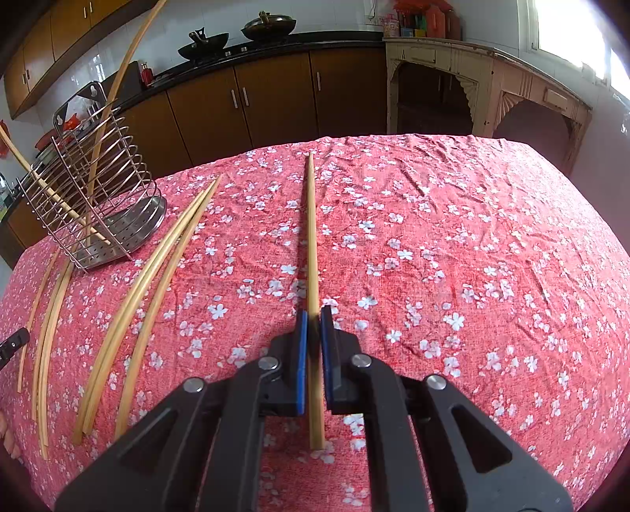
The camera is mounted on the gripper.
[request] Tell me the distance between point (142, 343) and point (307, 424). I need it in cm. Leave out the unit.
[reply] 11.5
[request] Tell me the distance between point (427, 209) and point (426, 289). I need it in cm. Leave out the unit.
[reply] 8.1
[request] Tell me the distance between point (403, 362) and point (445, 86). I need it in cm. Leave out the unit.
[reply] 158.0
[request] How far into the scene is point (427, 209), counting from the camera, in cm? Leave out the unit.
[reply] 18.4
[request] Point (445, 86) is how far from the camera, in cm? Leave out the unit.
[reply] 100.9
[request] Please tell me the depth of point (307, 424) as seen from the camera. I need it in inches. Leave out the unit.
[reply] 3.7
